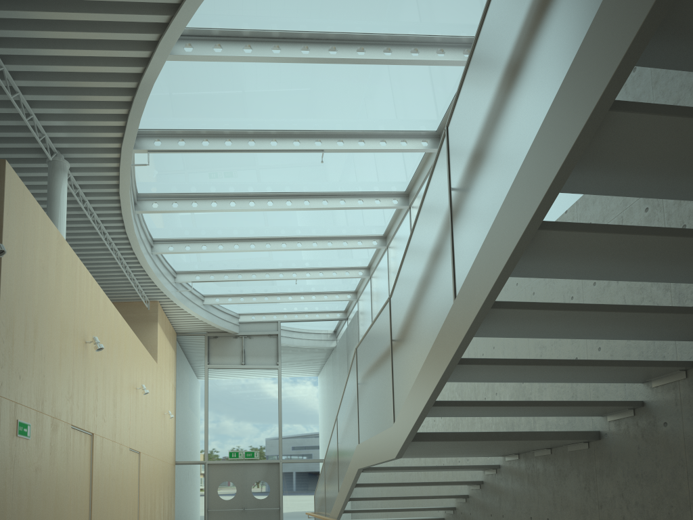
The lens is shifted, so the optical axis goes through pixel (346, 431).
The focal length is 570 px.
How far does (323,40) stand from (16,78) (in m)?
3.09

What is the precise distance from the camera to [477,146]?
2.68m

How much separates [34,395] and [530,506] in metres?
4.90

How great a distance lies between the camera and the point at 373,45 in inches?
244

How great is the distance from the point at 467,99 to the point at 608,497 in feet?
9.47

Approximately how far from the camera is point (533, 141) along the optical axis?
6.89 ft

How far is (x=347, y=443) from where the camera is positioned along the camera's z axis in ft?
21.5

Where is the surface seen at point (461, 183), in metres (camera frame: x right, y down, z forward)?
(0.58, -1.25, 2.89)

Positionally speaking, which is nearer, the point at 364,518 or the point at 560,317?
the point at 560,317

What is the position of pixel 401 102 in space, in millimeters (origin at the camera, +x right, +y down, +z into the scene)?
(699, -4177, 7289)

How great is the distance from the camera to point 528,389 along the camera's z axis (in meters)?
5.49

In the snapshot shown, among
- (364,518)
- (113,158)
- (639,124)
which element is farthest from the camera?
(364,518)

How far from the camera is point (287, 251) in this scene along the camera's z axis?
11779mm

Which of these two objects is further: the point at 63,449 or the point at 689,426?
the point at 63,449

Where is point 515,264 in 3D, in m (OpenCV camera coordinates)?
(0.69, -0.68, 2.35)

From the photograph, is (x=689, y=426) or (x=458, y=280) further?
(x=689, y=426)

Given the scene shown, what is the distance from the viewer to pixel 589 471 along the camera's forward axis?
14.7 ft

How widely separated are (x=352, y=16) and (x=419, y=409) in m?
4.67

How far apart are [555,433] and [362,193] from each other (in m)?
6.74

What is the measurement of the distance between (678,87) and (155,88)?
5.54 metres

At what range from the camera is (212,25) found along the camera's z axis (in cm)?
577

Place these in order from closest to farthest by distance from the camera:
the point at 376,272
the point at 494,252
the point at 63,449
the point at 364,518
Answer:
the point at 494,252 < the point at 63,449 < the point at 376,272 < the point at 364,518

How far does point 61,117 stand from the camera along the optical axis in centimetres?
627
